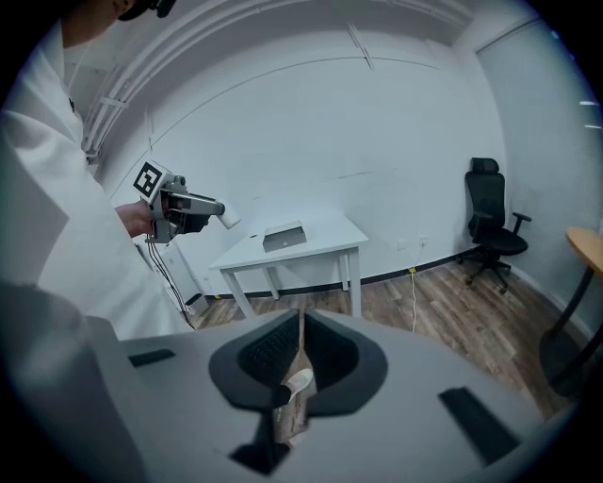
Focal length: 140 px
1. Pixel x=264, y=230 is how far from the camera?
1.233 meters.
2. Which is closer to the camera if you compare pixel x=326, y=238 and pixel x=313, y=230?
Pixel x=326, y=238.
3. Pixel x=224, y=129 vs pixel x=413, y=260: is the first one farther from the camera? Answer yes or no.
No.
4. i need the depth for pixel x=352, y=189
1.075 meters.
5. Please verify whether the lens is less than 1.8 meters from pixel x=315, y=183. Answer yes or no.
Yes.
